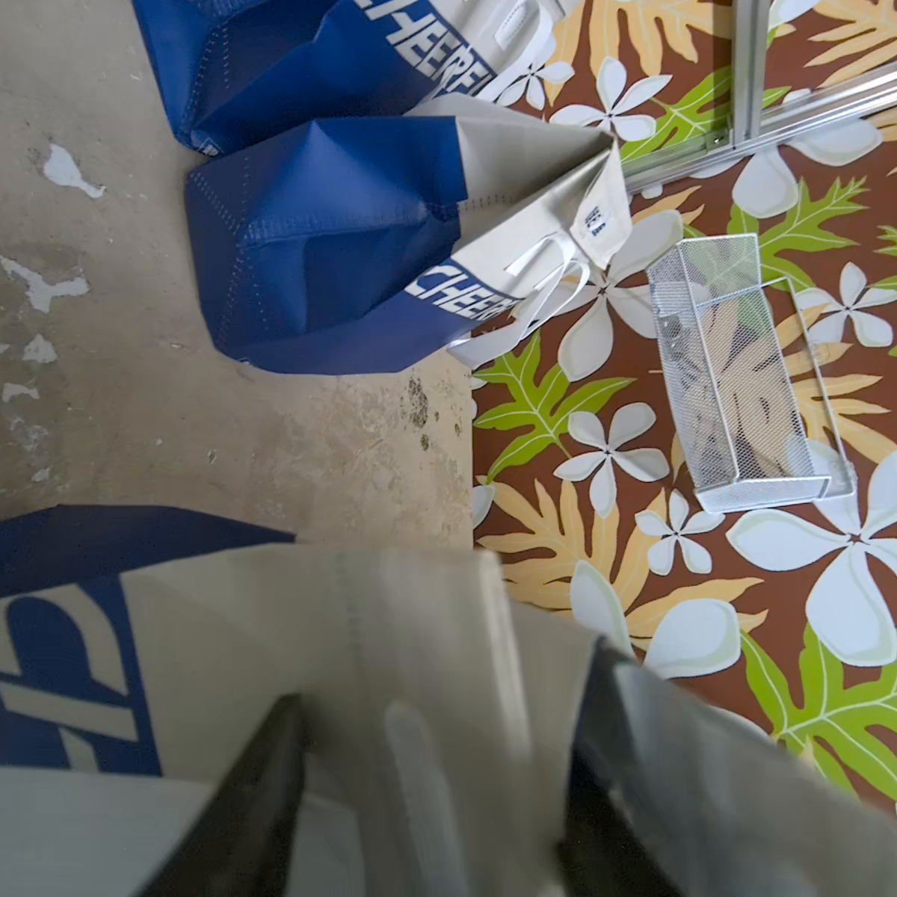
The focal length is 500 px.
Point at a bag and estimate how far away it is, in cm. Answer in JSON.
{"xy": [376, 232], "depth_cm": 30.0}
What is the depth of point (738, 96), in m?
0.615
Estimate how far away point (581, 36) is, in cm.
57.9
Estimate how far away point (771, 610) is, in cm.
55.2
